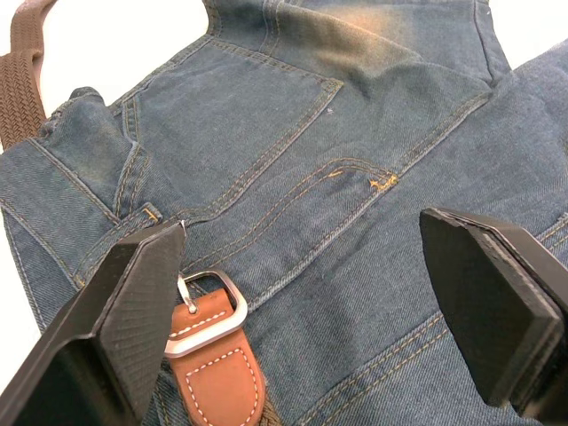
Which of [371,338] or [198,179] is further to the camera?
[198,179]

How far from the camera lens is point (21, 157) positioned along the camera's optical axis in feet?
0.694

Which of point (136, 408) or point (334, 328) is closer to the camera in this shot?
point (136, 408)

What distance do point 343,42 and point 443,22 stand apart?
0.118m

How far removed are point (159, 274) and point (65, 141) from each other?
0.188 metres

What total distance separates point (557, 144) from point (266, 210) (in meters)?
0.211

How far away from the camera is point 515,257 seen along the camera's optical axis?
67 millimetres

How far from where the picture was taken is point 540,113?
254 mm

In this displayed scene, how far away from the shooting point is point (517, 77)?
0.276 m

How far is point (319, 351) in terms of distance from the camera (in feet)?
0.533

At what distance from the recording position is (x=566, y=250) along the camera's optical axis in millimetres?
196

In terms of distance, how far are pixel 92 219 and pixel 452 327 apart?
0.590 ft

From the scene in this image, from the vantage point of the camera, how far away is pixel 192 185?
0.226 meters

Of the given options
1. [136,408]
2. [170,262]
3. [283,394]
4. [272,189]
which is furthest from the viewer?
[272,189]

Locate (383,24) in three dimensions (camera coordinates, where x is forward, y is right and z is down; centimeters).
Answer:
(32.5, 9.5, -17.5)

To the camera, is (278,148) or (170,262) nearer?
(170,262)

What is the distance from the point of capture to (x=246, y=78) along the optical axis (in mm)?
299

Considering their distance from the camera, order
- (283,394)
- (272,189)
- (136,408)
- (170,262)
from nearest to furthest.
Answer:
(136,408) < (170,262) < (283,394) < (272,189)

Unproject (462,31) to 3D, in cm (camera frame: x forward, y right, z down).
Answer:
(32.8, 17.1, -17.0)

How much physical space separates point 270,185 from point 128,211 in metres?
0.087

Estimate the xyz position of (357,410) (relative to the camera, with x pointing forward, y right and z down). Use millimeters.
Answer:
(148, 32, 87)

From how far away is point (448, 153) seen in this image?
0.244 meters

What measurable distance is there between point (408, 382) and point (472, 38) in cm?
31.7
